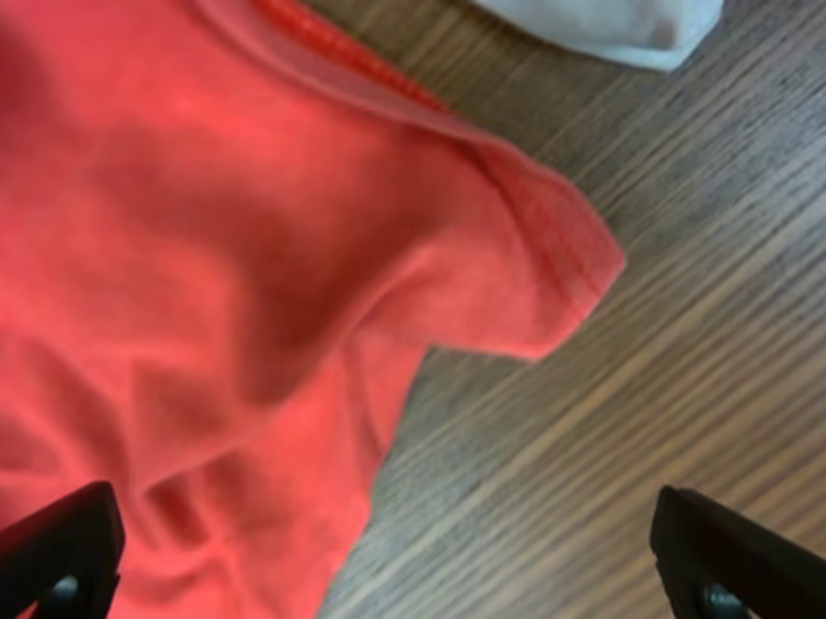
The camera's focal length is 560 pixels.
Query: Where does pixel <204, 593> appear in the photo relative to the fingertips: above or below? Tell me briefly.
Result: Pixel <204, 593> appears below the fingertips in the photo.
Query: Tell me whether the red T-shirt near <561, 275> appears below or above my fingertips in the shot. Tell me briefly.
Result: In the shot, the red T-shirt near <561, 275> is above the fingertips.
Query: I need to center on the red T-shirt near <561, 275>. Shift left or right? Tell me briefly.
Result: In this image, the red T-shirt near <561, 275> sits on the gripper's right.
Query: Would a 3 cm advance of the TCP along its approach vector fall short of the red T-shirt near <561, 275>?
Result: yes
